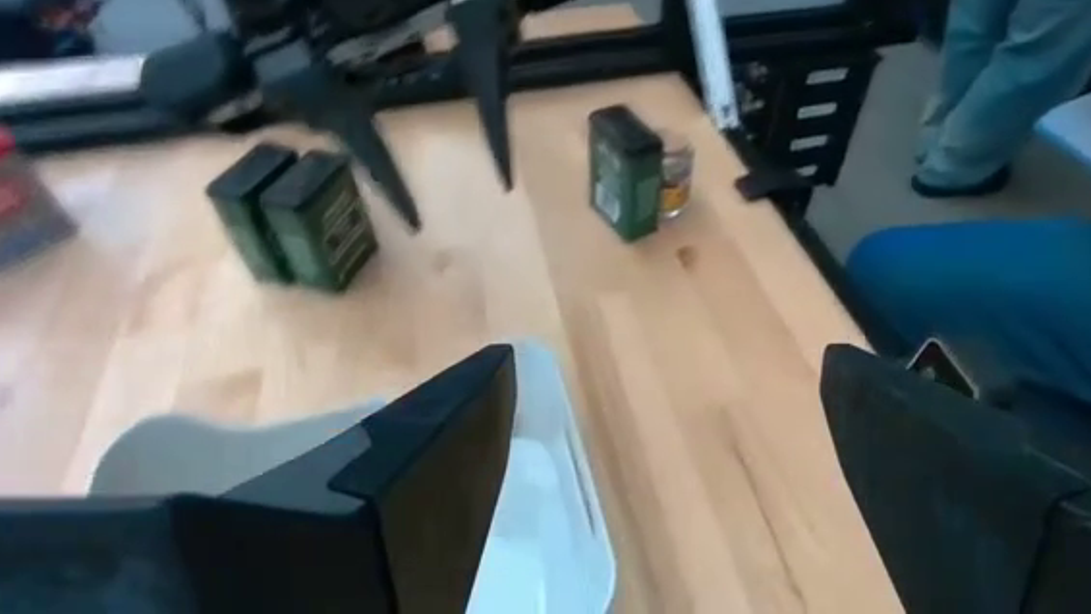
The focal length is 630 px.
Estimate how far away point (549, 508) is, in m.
0.319
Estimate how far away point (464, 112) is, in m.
0.587
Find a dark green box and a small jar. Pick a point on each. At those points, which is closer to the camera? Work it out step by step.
Dark green box: pixel (313, 205), depth ≈ 37.8 cm
Small jar: pixel (676, 151), depth ≈ 44.8 cm
Compare the depths: 37.8 < 44.8
Closer to the camera: dark green box
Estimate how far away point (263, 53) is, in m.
0.244
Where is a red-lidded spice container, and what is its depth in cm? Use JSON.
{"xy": [29, 224], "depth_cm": 43.8}
